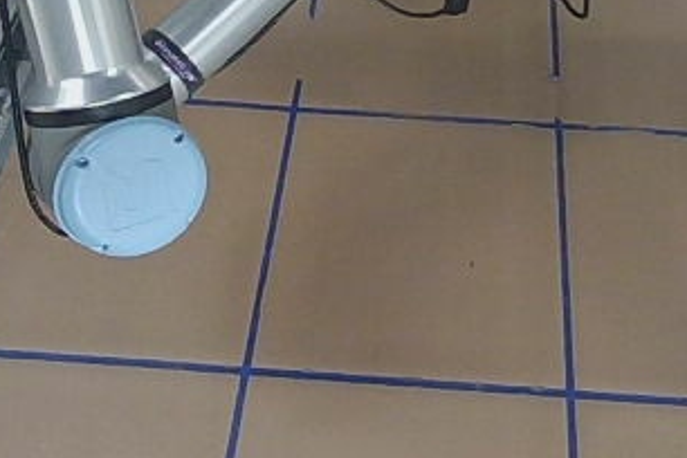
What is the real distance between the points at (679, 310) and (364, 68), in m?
0.584
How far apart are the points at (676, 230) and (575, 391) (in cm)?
28.0
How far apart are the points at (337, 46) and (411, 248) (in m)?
0.385
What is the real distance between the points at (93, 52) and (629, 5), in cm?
98.1
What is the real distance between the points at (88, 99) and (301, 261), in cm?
53.7
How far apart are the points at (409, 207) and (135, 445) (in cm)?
45.9
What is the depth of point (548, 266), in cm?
110.6
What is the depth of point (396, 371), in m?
1.023
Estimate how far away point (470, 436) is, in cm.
98.0
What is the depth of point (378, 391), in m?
1.009
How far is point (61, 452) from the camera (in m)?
0.971
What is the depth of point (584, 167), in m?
1.194
